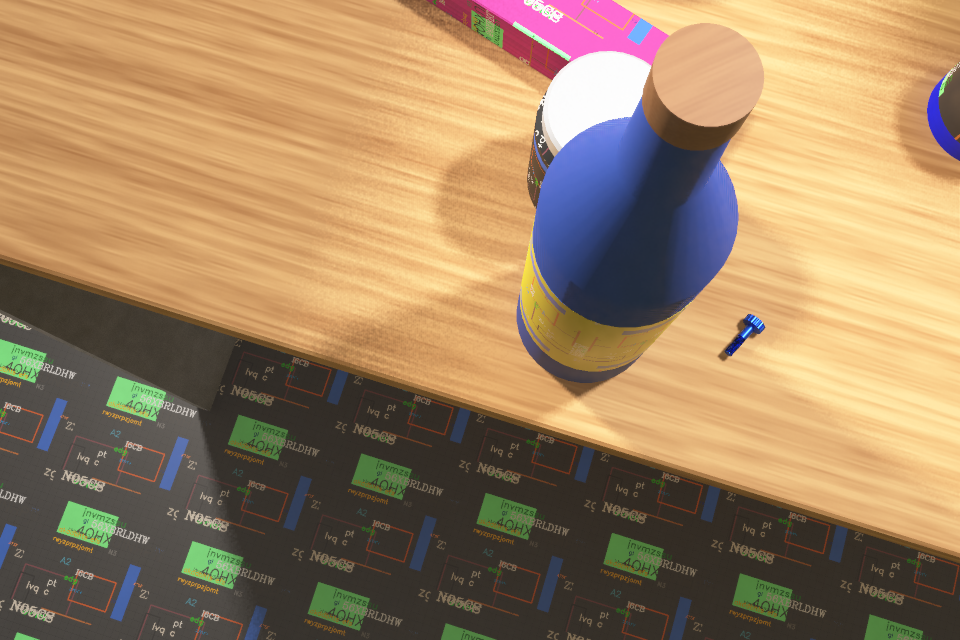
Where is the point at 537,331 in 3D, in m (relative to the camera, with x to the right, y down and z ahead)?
(0.028, 0.006, 0.496)

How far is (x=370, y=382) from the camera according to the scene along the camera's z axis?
146.7cm

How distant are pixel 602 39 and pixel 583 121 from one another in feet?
0.34

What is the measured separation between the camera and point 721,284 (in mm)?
570

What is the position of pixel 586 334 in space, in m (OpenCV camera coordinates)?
(0.046, 0.006, 0.437)

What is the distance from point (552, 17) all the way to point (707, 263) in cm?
25.1

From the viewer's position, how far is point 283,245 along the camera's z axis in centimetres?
57.2

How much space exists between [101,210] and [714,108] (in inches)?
16.29

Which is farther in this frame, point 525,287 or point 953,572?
point 953,572

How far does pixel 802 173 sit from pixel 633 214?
0.29 meters

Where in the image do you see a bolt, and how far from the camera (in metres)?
[745,333], 0.555 metres

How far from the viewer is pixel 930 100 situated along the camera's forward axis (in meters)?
0.59

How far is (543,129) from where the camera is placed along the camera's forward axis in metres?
0.49

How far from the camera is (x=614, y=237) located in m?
0.35

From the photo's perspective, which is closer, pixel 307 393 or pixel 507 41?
pixel 507 41

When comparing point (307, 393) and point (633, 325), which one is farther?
point (307, 393)

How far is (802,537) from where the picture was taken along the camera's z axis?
1426 millimetres

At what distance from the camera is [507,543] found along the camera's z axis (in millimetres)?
1421
